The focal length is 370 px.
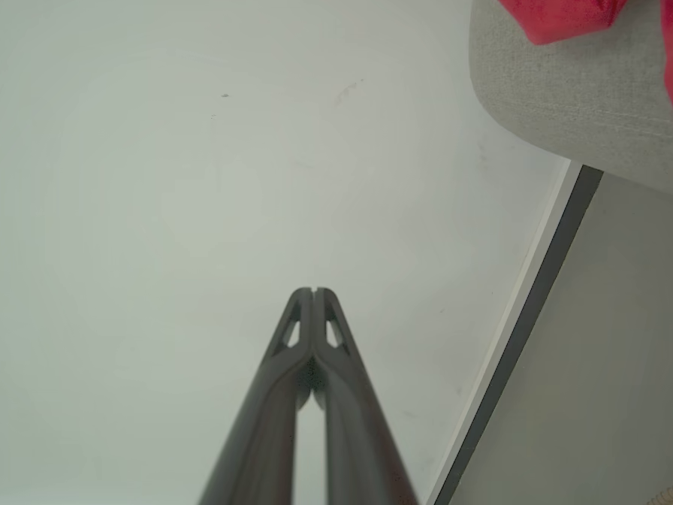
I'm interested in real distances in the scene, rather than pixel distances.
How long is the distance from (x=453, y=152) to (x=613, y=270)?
0.307 meters

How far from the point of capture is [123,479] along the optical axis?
78.4cm

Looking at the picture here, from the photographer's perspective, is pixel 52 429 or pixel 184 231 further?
pixel 52 429

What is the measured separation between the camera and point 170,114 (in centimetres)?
50.5

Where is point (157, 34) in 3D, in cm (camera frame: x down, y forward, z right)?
(-27.9, 46.6, -23.0)

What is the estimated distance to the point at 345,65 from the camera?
50.4 cm

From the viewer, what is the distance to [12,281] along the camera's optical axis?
1.882 feet

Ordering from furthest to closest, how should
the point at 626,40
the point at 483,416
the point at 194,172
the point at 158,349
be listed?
the point at 483,416 → the point at 158,349 → the point at 194,172 → the point at 626,40

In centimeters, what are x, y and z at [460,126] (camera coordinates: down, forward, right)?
(-18.1, 54.9, 17.6)

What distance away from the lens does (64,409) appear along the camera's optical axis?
691 mm

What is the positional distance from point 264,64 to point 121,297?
0.444m

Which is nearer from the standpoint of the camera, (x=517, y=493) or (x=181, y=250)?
(x=181, y=250)

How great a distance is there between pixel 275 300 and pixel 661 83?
1.812 ft

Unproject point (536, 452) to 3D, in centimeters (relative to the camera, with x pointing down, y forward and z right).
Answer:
(37.7, 67.6, 37.7)

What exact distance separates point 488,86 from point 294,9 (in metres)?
0.284

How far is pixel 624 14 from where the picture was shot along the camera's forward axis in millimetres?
181

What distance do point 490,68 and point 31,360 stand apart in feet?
2.805

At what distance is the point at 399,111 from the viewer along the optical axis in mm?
533

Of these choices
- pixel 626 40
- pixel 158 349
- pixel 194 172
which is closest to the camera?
pixel 626 40

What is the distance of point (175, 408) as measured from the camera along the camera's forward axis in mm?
713

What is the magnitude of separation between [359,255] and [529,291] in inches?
12.46

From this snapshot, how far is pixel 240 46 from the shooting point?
0.482 metres

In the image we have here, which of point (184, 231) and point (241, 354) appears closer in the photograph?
point (184, 231)
